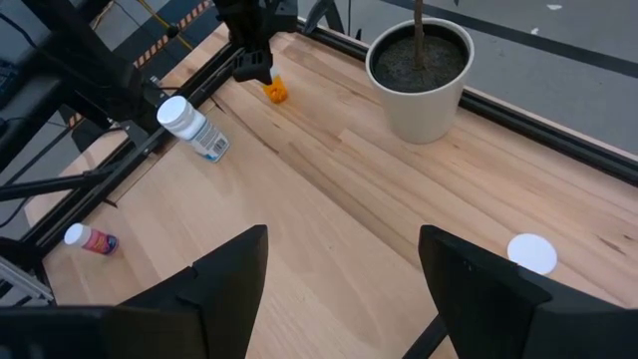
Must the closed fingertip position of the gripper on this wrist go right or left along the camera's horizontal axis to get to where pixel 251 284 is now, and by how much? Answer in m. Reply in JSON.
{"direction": "left", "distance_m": 0.027}

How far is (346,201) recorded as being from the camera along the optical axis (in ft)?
1.66

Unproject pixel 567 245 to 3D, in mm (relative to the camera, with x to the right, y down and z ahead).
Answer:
(305, 77, 387)

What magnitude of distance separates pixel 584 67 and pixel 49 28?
184.6cm

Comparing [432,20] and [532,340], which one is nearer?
[532,340]

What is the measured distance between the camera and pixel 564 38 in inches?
58.86

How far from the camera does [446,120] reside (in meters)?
0.46

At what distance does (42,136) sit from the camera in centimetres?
218.0

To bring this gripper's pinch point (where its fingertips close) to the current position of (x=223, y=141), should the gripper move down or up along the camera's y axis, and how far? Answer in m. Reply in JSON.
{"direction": "up", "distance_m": 0.070}

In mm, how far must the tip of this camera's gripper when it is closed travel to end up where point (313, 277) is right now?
216

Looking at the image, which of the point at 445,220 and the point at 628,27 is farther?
the point at 628,27

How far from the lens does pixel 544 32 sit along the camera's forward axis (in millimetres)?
1544

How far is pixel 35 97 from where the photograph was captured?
0.85 meters

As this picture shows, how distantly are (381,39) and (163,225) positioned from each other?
0.38 m

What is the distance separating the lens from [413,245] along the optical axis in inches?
17.42

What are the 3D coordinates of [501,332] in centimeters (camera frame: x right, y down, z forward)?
(3.9, 3.2, 6.8)

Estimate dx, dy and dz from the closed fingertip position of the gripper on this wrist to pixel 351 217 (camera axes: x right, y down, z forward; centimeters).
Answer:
(2.6, 1.7, 21.6)

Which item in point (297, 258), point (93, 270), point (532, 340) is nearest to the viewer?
point (532, 340)

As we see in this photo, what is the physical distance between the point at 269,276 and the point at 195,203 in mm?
142

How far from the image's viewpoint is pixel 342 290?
29.8 centimetres

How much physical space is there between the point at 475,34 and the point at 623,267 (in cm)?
163.9

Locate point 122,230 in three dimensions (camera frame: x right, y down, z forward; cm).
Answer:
(-37.5, 9.5, 62.5)

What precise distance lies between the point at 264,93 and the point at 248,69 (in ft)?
0.64

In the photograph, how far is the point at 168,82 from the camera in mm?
799

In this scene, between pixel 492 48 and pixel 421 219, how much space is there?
1.53m

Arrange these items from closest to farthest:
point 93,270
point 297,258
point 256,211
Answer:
point 297,258 < point 256,211 < point 93,270
